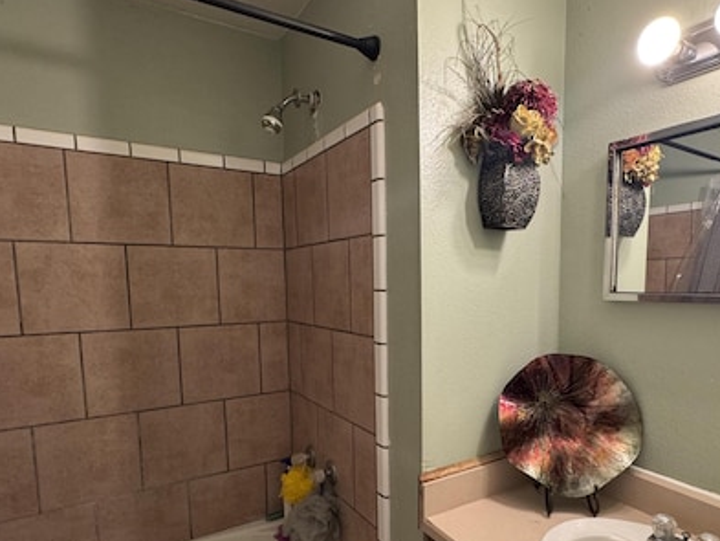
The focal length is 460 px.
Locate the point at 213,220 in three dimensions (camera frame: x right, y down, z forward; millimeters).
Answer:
(-515, -160, 1797)

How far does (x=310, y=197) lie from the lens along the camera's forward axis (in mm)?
1674

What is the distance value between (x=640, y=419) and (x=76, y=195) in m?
1.82

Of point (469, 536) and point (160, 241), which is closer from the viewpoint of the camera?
point (469, 536)

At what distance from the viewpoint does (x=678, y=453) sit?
0.99 metres

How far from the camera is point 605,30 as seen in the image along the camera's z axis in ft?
4.12

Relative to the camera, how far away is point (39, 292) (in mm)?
1570

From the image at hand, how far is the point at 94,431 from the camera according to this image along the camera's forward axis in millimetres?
1607

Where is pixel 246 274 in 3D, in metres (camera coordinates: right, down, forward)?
(-0.42, 0.03, 1.84)

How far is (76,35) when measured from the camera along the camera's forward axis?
1.68m

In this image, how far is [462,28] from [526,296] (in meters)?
0.71

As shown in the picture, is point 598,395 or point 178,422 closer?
point 598,395

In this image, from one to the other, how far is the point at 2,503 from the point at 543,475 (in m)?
1.65

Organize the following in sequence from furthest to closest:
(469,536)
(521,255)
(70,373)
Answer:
(70,373), (521,255), (469,536)

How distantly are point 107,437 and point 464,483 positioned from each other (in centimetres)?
123

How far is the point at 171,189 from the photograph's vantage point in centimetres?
175

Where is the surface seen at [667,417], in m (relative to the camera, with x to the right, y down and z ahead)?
(0.78, 0.37, 1.03)

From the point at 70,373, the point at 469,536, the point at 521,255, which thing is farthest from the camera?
the point at 70,373

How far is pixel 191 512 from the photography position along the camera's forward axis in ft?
5.64

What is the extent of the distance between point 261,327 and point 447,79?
44.8 inches

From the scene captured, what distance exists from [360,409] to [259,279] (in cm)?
73

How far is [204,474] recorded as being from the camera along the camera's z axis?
5.69 feet

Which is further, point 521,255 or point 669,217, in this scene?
point 521,255
